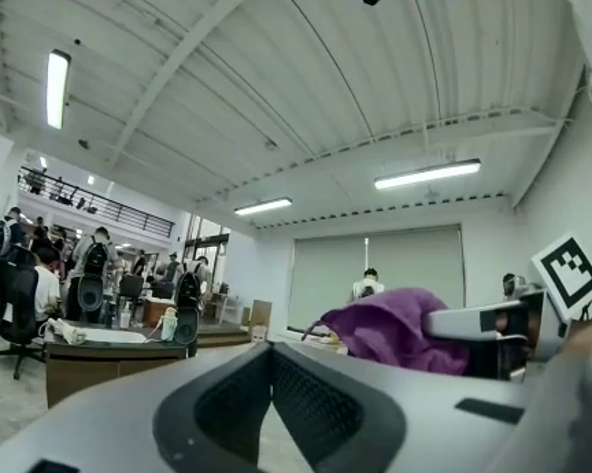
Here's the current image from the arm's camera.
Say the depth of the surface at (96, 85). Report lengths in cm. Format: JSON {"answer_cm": 127}
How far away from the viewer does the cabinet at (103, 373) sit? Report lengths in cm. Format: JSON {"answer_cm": 67}
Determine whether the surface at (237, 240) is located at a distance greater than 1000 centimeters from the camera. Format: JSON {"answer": false}
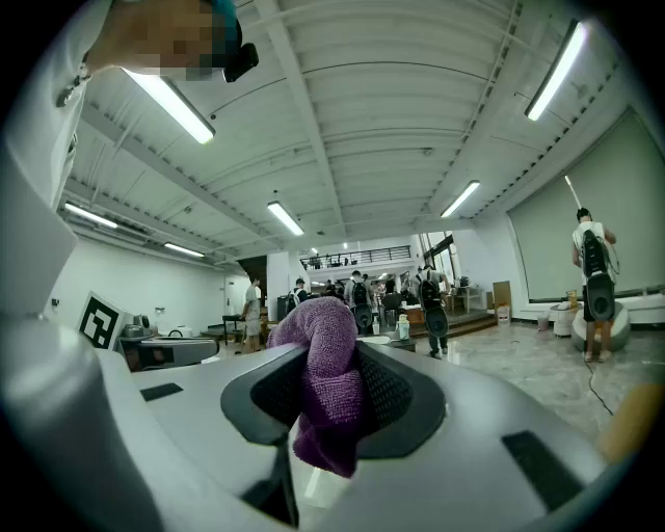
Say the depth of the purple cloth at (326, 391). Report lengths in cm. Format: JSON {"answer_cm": 8}
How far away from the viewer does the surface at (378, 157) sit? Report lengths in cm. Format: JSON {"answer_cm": 178}
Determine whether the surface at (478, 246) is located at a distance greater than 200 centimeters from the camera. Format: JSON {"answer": true}
